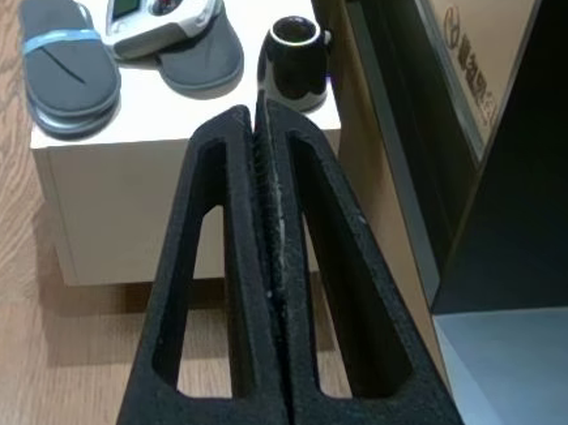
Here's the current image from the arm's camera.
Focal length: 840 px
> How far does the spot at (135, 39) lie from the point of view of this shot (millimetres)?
1047 mm
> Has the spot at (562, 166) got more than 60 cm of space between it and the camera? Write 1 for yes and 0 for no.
1
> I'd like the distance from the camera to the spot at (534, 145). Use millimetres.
743 mm
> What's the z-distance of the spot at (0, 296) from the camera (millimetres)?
1307 mm
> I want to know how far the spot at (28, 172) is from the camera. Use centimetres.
147.3 cm
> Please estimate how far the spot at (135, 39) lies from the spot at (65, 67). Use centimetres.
9.8 cm
